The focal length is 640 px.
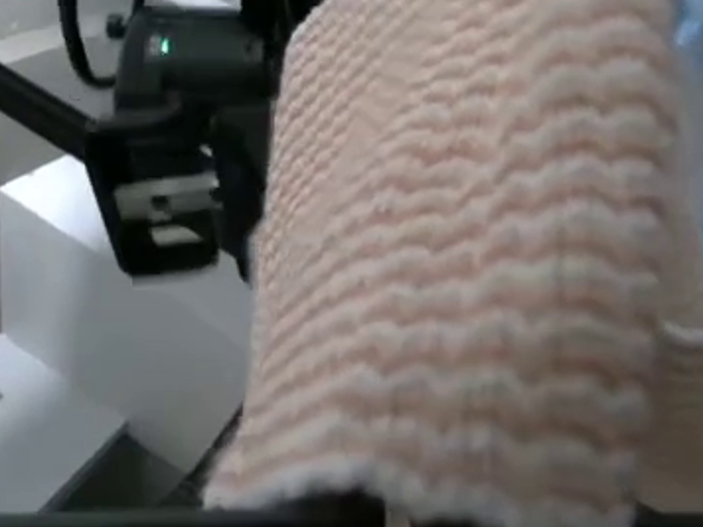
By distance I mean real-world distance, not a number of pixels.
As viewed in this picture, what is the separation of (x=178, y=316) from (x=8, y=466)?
3.783 ft

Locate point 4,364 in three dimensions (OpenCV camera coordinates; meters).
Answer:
(-1.828, 0.531, 3.272)

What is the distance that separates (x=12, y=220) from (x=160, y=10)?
3.097 metres

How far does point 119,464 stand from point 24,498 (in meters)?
0.507

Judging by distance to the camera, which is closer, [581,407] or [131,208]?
[581,407]

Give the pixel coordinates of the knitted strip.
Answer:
(480, 208)

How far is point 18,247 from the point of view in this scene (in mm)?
3053

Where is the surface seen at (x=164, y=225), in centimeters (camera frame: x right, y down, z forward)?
(-6.6, -1.3, 22.3)

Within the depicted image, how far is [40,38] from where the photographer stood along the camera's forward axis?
2.615 m

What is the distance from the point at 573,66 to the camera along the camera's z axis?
6.4cm

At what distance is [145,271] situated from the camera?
0.744ft

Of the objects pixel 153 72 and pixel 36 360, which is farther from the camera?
pixel 36 360

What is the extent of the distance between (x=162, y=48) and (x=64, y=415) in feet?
11.017

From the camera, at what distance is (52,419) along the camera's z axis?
10.397ft

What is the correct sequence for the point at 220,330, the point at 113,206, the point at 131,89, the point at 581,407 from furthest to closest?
1. the point at 220,330
2. the point at 131,89
3. the point at 113,206
4. the point at 581,407

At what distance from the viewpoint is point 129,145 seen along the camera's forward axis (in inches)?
8.39

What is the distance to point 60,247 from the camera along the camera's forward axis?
9.642 ft

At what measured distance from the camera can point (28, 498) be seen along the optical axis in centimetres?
291.4
